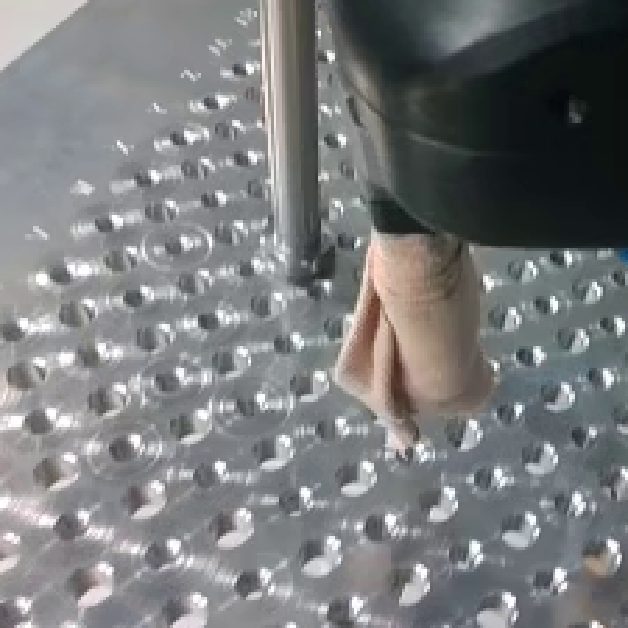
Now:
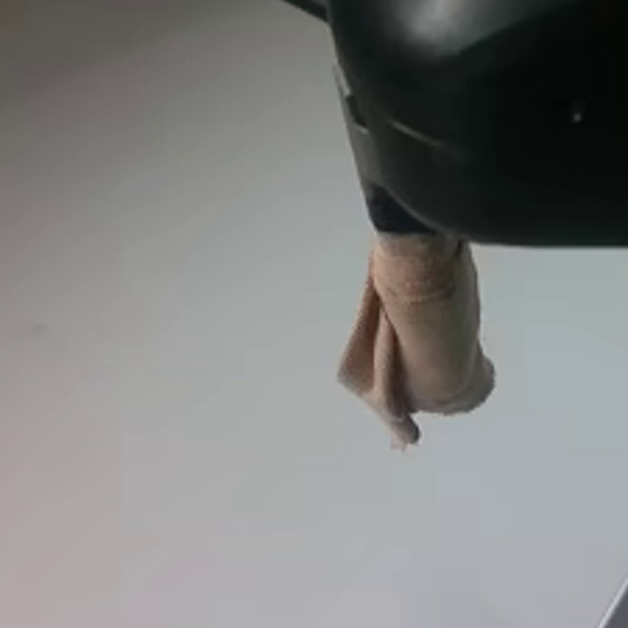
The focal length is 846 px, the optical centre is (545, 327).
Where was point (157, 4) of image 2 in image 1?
out of view
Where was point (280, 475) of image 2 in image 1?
out of view
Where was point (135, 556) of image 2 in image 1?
out of view
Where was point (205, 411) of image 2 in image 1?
out of view
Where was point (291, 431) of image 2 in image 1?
out of view
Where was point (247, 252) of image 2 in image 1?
out of view
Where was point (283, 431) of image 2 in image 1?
out of view
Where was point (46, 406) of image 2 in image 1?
out of view
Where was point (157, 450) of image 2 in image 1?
out of view
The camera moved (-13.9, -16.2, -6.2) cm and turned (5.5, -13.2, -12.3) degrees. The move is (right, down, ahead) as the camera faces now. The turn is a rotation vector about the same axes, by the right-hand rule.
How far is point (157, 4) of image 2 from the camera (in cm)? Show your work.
Same point in image 1: out of view, so can't triangulate
Depth ~ 57.9 cm
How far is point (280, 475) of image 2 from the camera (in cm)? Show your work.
Same point in image 1: out of view, so can't triangulate
Depth ~ 35.1 cm
